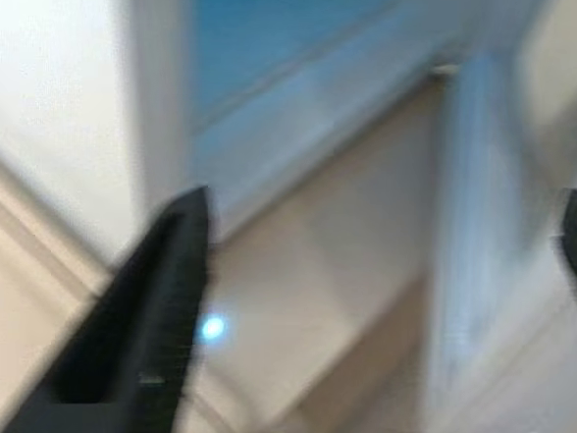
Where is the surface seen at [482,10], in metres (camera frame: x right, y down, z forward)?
(0.162, -0.172, 0.527)

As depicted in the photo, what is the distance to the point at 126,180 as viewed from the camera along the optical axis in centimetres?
32.3

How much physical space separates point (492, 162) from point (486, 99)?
0.059m

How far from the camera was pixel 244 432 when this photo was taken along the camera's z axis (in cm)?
37.5

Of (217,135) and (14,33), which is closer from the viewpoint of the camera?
(14,33)

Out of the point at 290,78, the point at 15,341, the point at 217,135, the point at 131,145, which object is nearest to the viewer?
the point at 131,145

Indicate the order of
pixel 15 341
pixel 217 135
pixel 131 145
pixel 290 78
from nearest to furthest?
pixel 131 145 → pixel 15 341 → pixel 217 135 → pixel 290 78

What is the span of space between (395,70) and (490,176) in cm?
12.3

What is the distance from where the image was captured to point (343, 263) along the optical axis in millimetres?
471

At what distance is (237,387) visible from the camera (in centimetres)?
40.6

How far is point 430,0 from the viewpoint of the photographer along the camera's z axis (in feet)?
1.810

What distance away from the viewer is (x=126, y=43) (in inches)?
9.95

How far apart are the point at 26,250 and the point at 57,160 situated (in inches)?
3.13

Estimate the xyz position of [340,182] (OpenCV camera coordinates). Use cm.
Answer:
(4.3, -2.8, 51.7)

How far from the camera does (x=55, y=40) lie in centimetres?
28.3

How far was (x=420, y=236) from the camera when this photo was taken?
19.53 inches

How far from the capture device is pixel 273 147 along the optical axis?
46.5 centimetres

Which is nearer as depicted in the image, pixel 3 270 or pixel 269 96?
pixel 3 270

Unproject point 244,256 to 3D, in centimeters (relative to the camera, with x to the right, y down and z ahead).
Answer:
(-3.1, 2.9, 46.3)

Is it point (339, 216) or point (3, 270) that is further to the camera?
point (339, 216)

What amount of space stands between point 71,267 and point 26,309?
0.136ft

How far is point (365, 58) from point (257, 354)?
0.268 metres

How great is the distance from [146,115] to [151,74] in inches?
0.86
